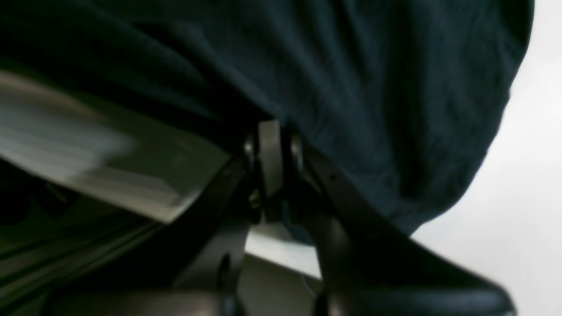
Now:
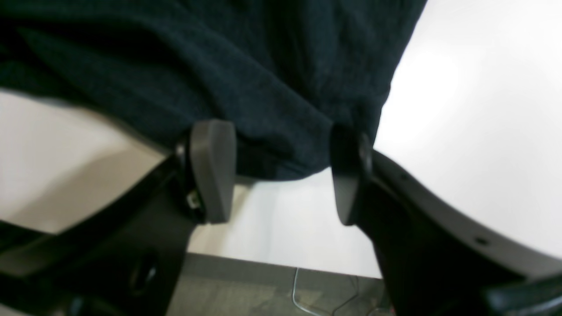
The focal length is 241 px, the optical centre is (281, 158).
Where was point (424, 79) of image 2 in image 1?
[500, 140]
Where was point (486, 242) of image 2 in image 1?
on the gripper
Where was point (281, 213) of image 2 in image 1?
hidden
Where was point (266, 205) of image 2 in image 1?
hidden
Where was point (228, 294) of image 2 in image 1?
out of view
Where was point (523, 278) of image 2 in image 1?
on the gripper
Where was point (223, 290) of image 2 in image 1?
out of view
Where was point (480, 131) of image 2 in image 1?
[549, 190]
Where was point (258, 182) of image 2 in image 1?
hidden
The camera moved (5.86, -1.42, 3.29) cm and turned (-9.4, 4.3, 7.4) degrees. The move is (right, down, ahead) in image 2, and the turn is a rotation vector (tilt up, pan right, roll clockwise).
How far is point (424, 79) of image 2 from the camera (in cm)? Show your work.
Same point in image 1: (500, 140)
Lens distortion: small
Without the rotation = (500, 140) rotated by (9.4, -4.3, -7.4) degrees = (469, 75)
Shift in x = 469 - 424 = 45 px
Pixels from centre = 469 - 281 = 188 px
Depth = (focal length * move right - pixels from centre * move ahead) / shift = (241 * 5.86 - 188 * 3.29) / 45 = (1412.26 - 618.52) / 45 = 793.74 / 45 = 17.6 cm
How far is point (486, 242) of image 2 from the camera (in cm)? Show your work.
Same point in image 1: it moves with the camera, so can't triangulate
Depth ~ 5.1 cm
